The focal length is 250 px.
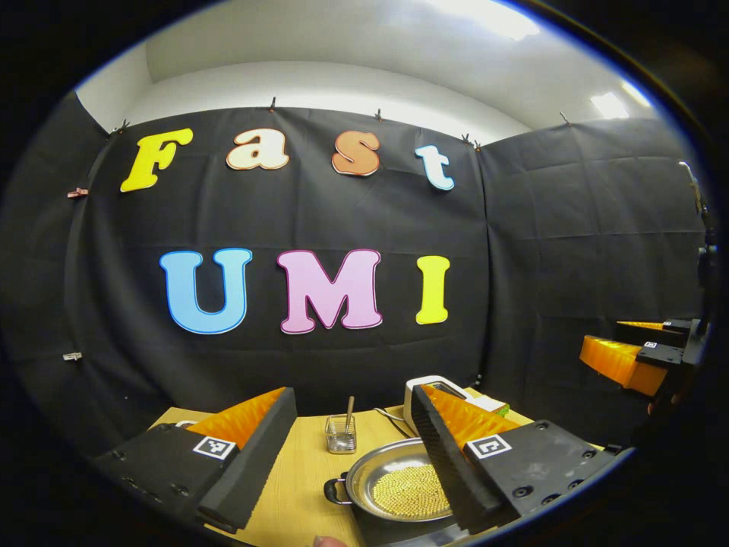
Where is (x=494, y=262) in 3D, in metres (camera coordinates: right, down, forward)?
(0.617, -0.062, 1.036)

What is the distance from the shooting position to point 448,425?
86mm

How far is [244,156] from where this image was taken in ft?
2.400

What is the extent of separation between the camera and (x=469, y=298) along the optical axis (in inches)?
38.12

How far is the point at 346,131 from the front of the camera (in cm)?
87.8

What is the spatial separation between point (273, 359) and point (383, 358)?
0.387 meters

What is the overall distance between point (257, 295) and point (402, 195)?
689 millimetres

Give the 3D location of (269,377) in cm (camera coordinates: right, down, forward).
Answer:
(-31.8, 39.9, 70.5)

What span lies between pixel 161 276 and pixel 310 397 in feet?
2.314

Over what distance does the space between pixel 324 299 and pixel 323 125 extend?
32.18 inches

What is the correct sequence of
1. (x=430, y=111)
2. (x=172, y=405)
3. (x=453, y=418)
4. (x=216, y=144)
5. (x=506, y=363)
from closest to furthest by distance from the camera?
(x=453, y=418) < (x=172, y=405) < (x=216, y=144) < (x=506, y=363) < (x=430, y=111)

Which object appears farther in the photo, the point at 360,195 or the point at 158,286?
the point at 360,195

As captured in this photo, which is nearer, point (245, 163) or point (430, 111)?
point (245, 163)

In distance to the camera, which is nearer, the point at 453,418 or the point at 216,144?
the point at 453,418

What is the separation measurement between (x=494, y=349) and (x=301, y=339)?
2.767 ft

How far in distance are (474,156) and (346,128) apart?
0.718 m

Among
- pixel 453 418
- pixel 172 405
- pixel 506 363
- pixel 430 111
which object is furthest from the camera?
pixel 430 111

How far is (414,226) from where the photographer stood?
922 millimetres

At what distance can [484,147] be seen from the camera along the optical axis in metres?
1.109

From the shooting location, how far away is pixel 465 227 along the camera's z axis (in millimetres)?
1005

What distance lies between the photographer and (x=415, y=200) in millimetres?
939

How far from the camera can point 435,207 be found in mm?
965

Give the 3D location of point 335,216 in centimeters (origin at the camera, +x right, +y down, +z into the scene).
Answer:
(-10.1, -22.6, 82.8)
